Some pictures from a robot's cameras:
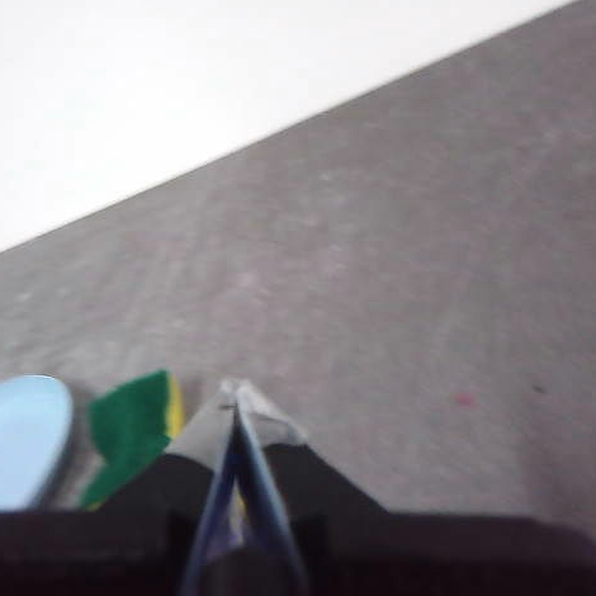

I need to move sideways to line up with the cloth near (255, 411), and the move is 0.004 m to the right.
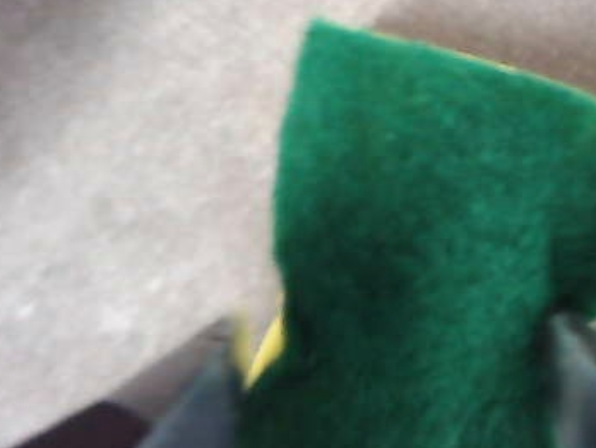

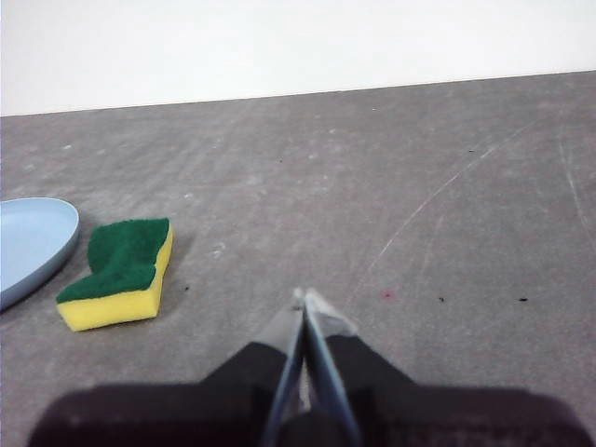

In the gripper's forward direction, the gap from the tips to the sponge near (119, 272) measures 0.164 m.
